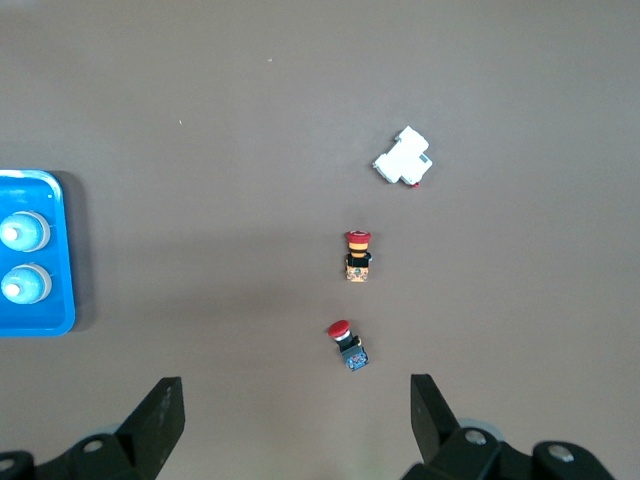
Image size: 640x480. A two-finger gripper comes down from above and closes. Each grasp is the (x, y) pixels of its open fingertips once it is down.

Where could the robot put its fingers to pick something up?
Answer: [[341, 254], [375, 255]]

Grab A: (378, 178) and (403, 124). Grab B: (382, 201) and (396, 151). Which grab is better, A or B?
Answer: A

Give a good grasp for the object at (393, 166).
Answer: [[397, 128], [408, 186]]

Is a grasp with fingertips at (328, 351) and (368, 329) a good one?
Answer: Yes

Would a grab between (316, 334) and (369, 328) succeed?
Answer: Yes

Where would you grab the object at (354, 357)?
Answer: [[334, 350], [364, 334]]

